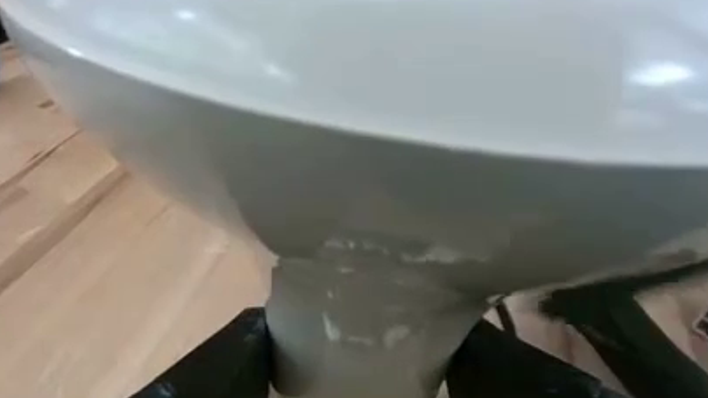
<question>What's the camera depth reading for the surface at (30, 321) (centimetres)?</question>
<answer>20.7 cm</answer>
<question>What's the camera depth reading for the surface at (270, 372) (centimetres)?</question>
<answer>9.4 cm</answer>
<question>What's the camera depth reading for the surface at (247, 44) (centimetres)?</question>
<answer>5.6 cm</answer>
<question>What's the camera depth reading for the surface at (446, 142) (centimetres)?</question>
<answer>5.3 cm</answer>
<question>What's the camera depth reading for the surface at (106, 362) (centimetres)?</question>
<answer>19.9 cm</answer>
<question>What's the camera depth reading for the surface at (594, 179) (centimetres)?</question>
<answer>5.4 cm</answer>
